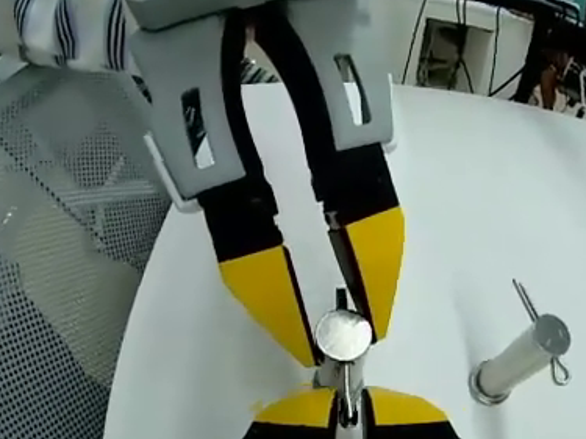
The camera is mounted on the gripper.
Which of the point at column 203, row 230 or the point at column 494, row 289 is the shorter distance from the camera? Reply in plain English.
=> Weighing the point at column 203, row 230 against the point at column 494, row 289 for camera distance, the nearer is the point at column 494, row 289.
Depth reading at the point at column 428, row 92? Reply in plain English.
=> Along the camera's viewing axis, the point at column 428, row 92 is 0.389 m out.
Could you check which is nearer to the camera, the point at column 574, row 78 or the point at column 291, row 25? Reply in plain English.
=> Looking at the point at column 574, row 78 and the point at column 291, row 25, the camera sits closer to the point at column 291, row 25.
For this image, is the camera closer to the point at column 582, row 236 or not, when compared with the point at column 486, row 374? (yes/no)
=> No
